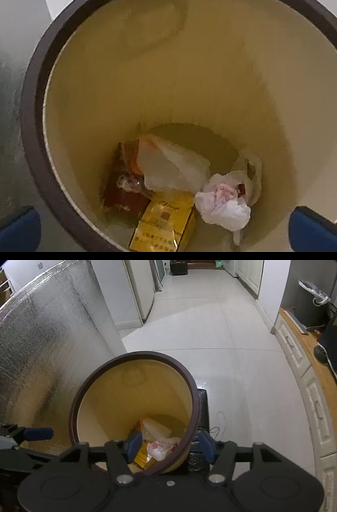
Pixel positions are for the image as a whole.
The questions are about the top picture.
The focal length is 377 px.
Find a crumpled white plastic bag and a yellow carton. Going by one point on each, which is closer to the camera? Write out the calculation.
Crumpled white plastic bag: pixel (223, 201), depth ≈ 36.1 cm
Yellow carton: pixel (163, 229), depth ≈ 41.9 cm
Depths: 36.1 < 41.9
Answer: crumpled white plastic bag
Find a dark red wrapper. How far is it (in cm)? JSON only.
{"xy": [123, 193], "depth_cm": 44.2}
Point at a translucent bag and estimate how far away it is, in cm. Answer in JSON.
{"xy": [173, 161], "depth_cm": 41.8}
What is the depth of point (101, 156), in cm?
42.5
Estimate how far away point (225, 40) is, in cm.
34.9
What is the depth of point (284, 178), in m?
0.381
